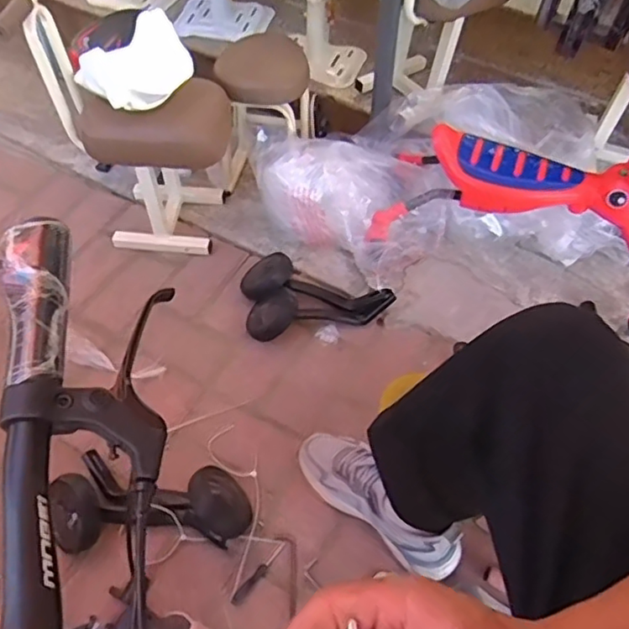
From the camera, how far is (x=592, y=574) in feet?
1.67

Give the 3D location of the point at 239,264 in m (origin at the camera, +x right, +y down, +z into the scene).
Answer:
(-0.149, -0.101, 1.177)

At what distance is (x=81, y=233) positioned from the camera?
120.5 centimetres

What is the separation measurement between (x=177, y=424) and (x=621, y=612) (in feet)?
2.47

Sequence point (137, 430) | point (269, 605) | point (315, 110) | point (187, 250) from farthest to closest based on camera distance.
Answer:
point (315, 110) → point (187, 250) → point (269, 605) → point (137, 430)

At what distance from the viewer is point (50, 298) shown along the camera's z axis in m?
0.35

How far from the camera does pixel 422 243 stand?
108.7cm

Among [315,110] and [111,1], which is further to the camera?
[111,1]

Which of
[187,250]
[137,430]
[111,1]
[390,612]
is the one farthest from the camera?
[111,1]

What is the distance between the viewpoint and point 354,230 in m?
1.08

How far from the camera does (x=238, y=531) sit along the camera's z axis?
2.772 ft

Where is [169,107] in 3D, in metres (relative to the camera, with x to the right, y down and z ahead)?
(-0.238, -0.338, 0.961)

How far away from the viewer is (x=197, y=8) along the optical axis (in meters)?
1.45

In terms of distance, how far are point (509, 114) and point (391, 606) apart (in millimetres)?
1135

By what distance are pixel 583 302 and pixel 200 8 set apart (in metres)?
1.12

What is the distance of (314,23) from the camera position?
1.25 metres

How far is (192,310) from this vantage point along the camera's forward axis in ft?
3.63

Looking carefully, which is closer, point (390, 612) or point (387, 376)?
point (390, 612)

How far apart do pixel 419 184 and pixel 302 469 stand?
558 mm

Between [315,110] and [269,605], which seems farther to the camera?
[315,110]

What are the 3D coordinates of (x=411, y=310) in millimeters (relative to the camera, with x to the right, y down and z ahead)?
(187, -9, 1155)

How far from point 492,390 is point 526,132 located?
2.713 ft

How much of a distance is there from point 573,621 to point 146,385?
78.9 centimetres
